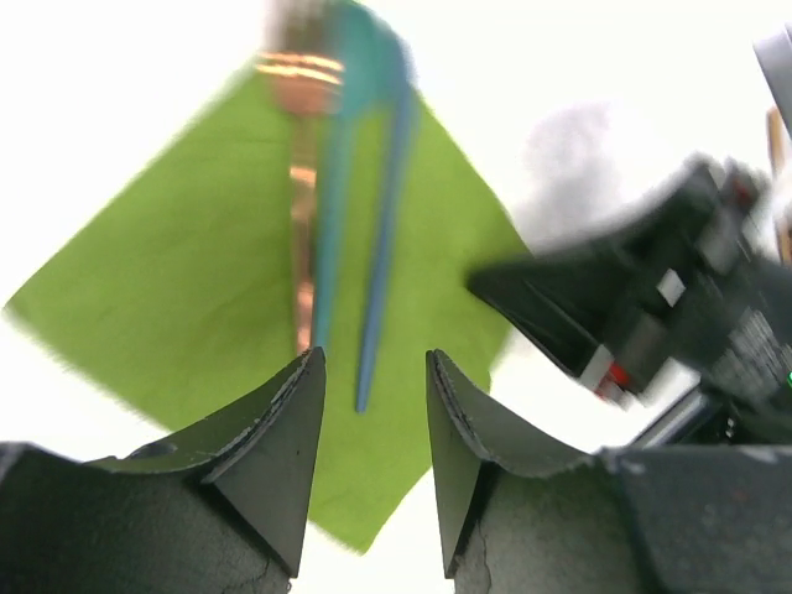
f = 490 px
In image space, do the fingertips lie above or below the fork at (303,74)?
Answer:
Below.
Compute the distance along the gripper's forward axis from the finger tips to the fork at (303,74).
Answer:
5.2 inches.
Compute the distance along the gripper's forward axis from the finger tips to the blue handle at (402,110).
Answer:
5.7 inches.
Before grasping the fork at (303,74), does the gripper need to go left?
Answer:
Yes.
